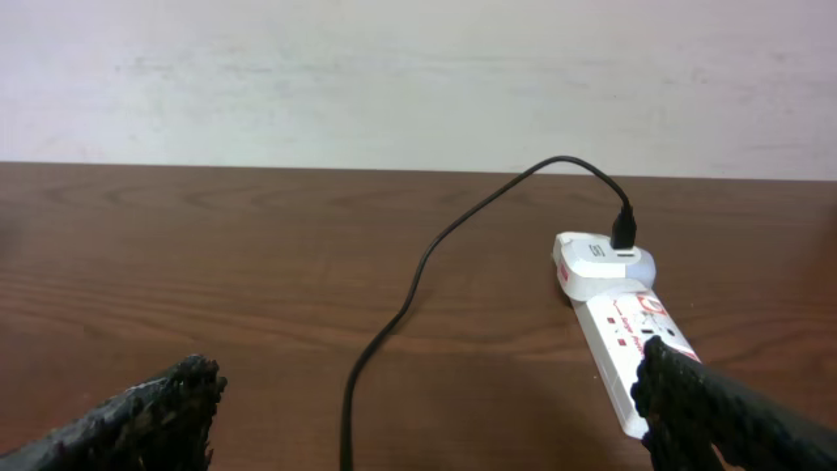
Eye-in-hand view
The gripper needs to line up with the white adapter at (606, 275); what side-to-side move does that take? Write numbers in words.
right: six inches

i need the depth for the white adapter at (606, 275)
Write numbers in words.
thirteen inches

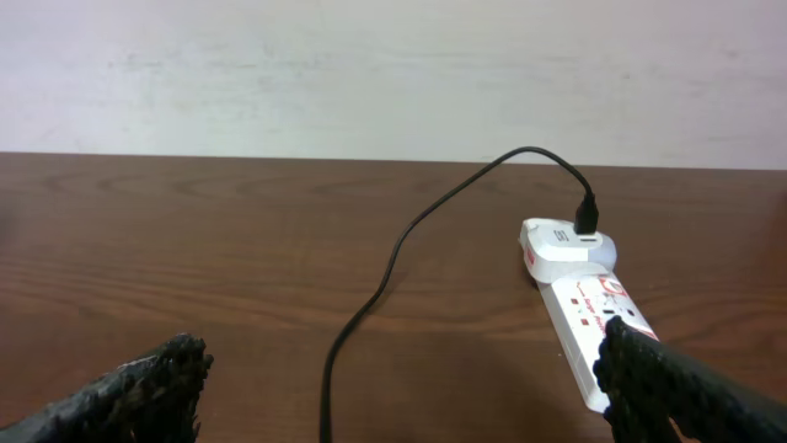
The gripper needs to line up with the white adapter at (569, 259); what side-to-side move does that take? Write numbers in words.
right: six inches

i need the depth for the white adapter at (569, 259)
Write numbers in words.
thirteen inches

